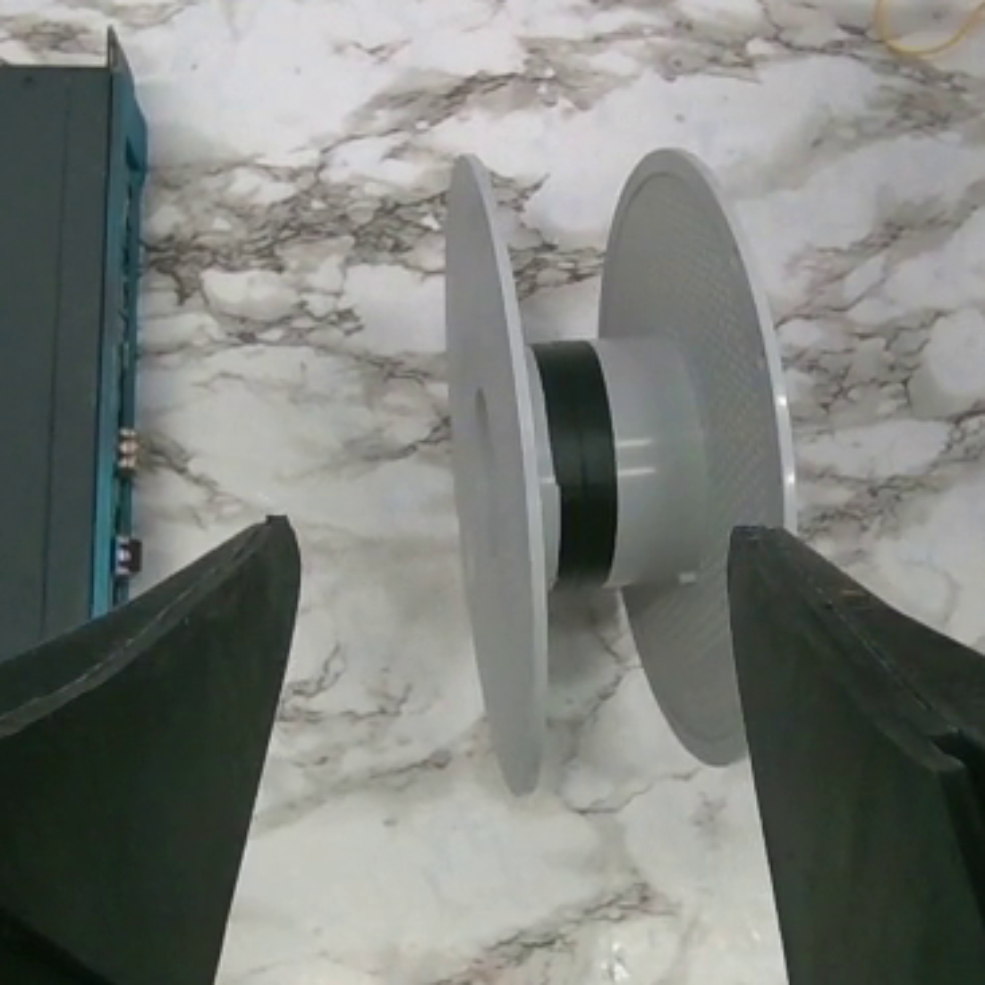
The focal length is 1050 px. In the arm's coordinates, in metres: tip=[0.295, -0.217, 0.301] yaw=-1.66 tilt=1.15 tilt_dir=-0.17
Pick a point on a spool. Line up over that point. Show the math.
Spool: at (615, 452)
Spot straight below the gripper: (423, 659)
Gap right in the picture ≈ 0.047 m
Gap up in the picture ≈ 0.052 m
Picture right, in the arm's axes = (cos(yaw), sin(yaw)) = (cos(-1.66), sin(-1.66)) = (-0.089, -0.996)
Picture up, in the arm's axes = (-sin(yaw), cos(yaw)) = (0.996, -0.089)
Move = gap right × picture right + gap up × picture up = 0.047 × (-0.089, -0.996) + 0.052 × (0.996, -0.089) = (0.048, -0.051) m
New position = tip + move = (0.295, -0.217) + (0.048, -0.051) = (0.343, -0.268) m
Length of the move = √(0.048² + (-0.051)²) = 0.070 m
Already lined up (within 0.02 m)? 0.070 ≥ 0.02, so no
